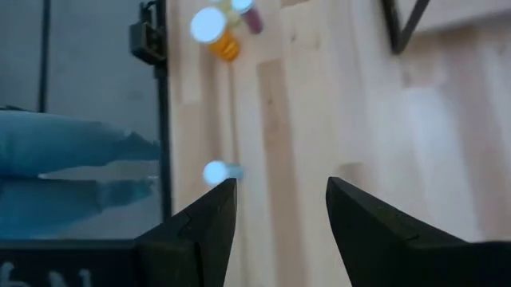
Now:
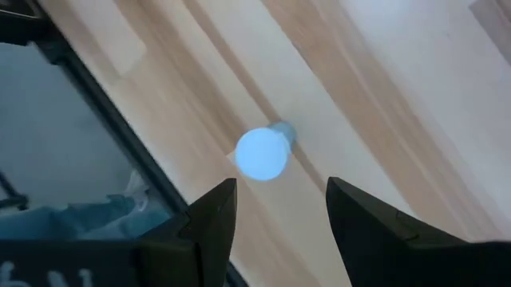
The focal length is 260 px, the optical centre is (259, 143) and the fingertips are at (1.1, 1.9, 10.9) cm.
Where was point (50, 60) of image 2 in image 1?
[155, 75]
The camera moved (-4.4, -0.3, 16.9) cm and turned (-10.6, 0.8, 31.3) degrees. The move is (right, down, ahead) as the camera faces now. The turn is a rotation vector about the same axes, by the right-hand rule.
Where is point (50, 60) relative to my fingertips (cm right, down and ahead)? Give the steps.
In image 1: (155, 75)
Lens distortion: small
Without the rotation = (155, 75) rotated by (10.6, -0.8, -31.3) degrees = (112, 93)
Disparity in x = 112 - 50 = 62 px
Pixels from centre = 112 - 259 = -147 px
Depth = (focal length · move right - pixels from centre · move ahead) / disparity = (260 · (-4.4) - (-147) · 16.9) / 62 = (-1144 - (-2484.3)) / 62 = 1340.3 / 62 = 21.6 cm
Right of the camera ≈ -17.7 cm
Down from the camera ≈ -7.0 cm
Offset = (right, down, depth) - fingertips = (-17.7, -7.0, 21.6) - (1.1, 1.9, 10.9) = (-18.8, -8.9, 10.7) cm
Between the fingers? no
